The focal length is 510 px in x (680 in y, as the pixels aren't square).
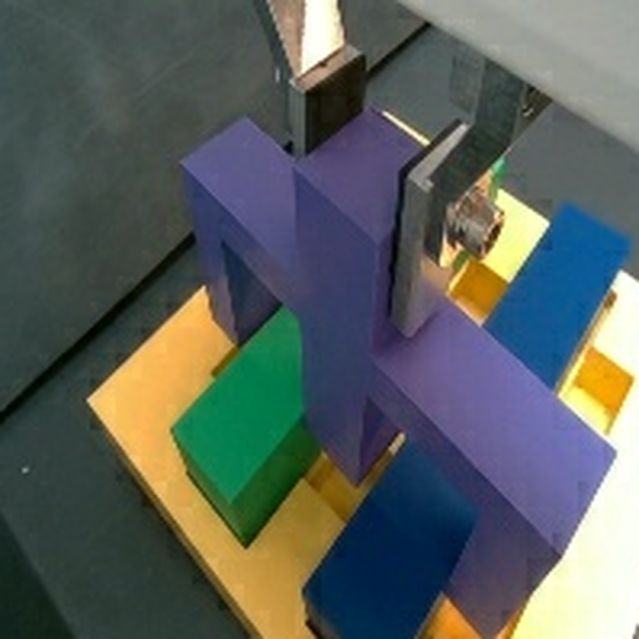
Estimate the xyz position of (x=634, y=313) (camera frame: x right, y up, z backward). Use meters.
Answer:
(0.164, 0.003, -0.255)

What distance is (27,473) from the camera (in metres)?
0.286

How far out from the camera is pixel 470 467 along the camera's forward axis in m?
0.130

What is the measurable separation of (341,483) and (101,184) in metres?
0.213

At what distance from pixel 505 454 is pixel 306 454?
104mm

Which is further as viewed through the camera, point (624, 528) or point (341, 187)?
point (624, 528)

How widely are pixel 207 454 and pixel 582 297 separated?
6.86 inches

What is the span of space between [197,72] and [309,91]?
0.874 feet

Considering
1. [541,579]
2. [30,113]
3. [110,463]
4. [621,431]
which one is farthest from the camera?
[30,113]

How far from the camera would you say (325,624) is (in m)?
0.166

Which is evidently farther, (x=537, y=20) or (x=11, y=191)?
(x=11, y=191)

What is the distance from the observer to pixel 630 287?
0.264m

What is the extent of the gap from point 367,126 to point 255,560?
0.446ft

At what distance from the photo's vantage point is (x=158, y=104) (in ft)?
1.151

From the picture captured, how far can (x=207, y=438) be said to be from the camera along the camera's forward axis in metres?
0.198

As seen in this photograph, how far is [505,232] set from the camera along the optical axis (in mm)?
287

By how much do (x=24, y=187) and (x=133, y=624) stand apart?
201mm

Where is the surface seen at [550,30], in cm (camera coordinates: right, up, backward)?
(2.9, 2.7, -6.3)

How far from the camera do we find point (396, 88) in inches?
17.77

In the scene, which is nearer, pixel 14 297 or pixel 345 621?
pixel 345 621

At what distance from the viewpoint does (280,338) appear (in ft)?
0.716

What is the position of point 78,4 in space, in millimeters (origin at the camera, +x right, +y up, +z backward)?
(-151, 148, -326)

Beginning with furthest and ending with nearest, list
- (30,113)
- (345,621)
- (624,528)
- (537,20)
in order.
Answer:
(30,113) > (624,528) > (345,621) > (537,20)
